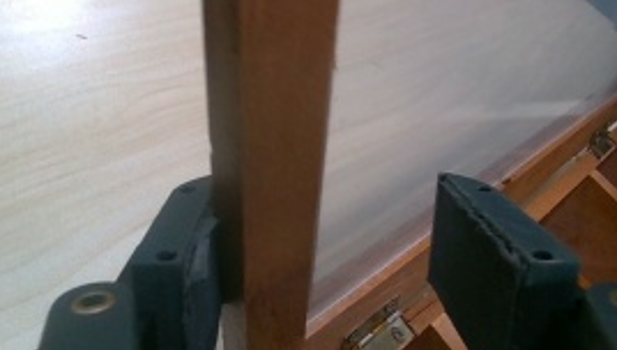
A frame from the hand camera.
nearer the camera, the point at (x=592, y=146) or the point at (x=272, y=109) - The point at (x=272, y=109)
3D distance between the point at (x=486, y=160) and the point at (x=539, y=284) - 0.11 metres
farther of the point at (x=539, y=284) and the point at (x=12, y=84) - The point at (x=12, y=84)
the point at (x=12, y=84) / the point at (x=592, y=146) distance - 0.26 metres
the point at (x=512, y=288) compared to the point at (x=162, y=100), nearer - The point at (x=512, y=288)
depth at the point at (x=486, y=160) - 0.18 metres
